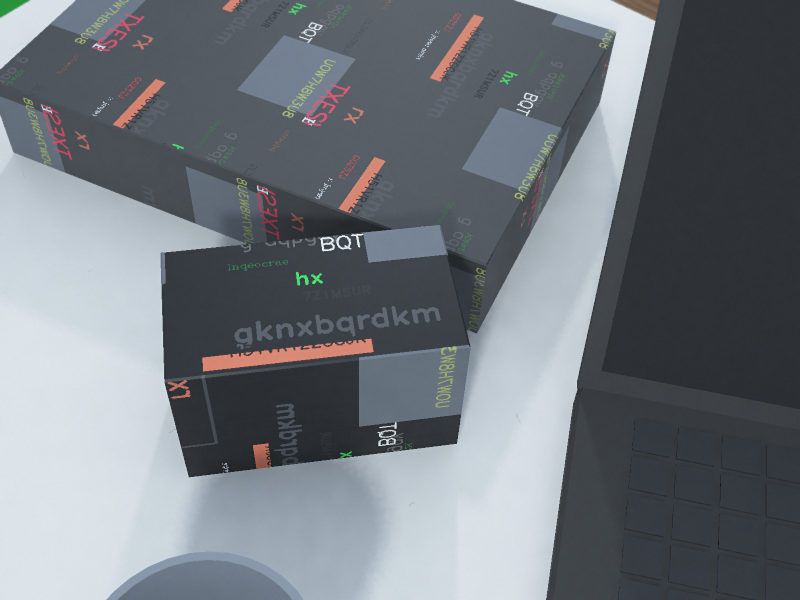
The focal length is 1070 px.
distance camera to the surface at 500,65:
55.6 centimeters.
the surface at 682,216 z distance from camera:
44.8 centimeters.
depth of the box located at 313,349:
41.2 centimeters.
camera-to-surface at 495,271 distance:
49.7 centimeters.
camera-to-surface at 112,366 distance:
49.5 centimeters.
Distance (the box located at 313,349, the surface at 583,370):
13.4 centimeters.
viewer distance to the surface at 209,294:
42.7 centimeters.
depth reading for the surface at 283,541:
44.4 centimeters.
